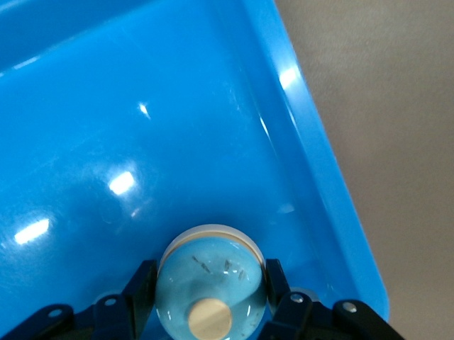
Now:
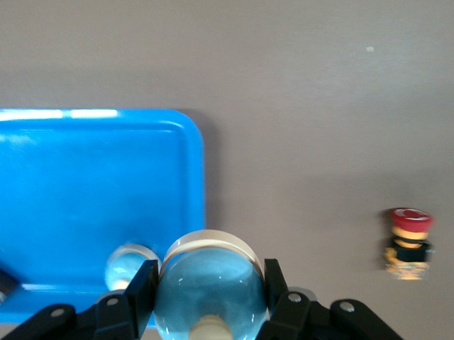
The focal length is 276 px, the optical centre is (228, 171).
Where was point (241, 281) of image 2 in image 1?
moved
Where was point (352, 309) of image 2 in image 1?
on the gripper
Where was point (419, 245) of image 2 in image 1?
out of view
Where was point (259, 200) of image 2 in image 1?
[386, 54]
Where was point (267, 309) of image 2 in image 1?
on the gripper
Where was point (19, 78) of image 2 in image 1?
out of view
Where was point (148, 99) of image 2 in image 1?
out of view
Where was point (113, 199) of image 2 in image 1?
[128, 163]
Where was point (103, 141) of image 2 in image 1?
[76, 64]
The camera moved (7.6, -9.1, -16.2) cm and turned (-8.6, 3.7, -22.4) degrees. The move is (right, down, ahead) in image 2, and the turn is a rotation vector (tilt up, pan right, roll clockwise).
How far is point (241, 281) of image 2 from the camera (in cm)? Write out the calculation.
Same point in image 1: it moved, so can't triangulate
Depth by eye ≈ 13.1 cm
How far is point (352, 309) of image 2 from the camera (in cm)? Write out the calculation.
Same point in image 1: it moves with the camera, so can't triangulate
Depth by eye ≈ 10.1 cm
